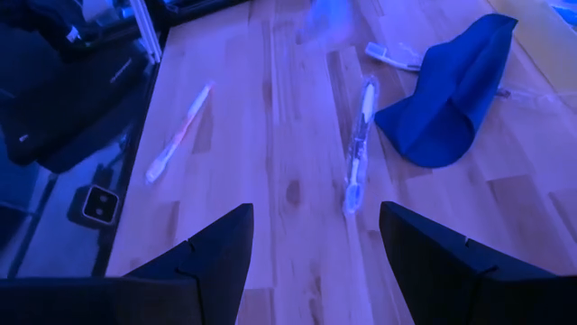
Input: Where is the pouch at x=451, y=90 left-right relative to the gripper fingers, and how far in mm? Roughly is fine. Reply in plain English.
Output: Taken left-right from the claw, the pouch at x=451, y=90 is located 162mm right.
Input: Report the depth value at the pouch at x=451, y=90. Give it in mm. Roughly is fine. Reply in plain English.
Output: In camera coordinates, the pouch at x=451, y=90 has a depth of 319mm.
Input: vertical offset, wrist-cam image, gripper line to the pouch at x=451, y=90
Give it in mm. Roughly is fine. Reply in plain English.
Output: In the end effector frame, the vertical misalignment between the approach axis and the pouch at x=451, y=90 is 18mm up.
